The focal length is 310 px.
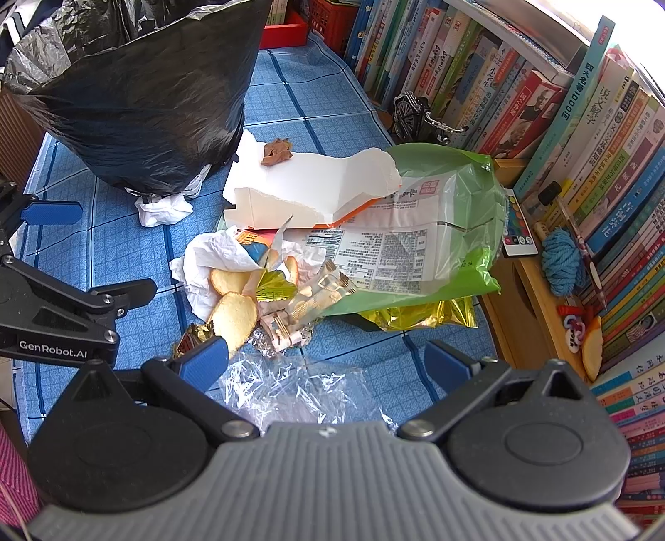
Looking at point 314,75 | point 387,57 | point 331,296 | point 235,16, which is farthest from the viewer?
point 314,75

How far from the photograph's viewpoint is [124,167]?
21.5 cm

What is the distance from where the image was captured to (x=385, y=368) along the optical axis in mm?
290

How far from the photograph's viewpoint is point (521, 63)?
8.58 inches

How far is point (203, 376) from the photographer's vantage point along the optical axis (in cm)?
9.5

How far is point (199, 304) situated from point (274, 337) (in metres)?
0.083

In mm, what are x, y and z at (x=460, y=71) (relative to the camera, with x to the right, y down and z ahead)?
(170, -251, 321)

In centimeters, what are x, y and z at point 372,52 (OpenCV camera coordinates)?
(6.8, -34.1, 41.1)

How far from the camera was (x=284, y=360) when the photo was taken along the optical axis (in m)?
0.278

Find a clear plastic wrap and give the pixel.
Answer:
(291,391)

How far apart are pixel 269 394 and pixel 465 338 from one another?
21.7 cm

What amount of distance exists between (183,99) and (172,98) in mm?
11

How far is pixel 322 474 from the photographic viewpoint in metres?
0.044

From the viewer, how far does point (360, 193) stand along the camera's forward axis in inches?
11.61

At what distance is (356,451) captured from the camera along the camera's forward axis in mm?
50

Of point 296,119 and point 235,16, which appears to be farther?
point 296,119

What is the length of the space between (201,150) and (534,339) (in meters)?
0.383

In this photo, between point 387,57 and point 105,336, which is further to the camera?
point 387,57
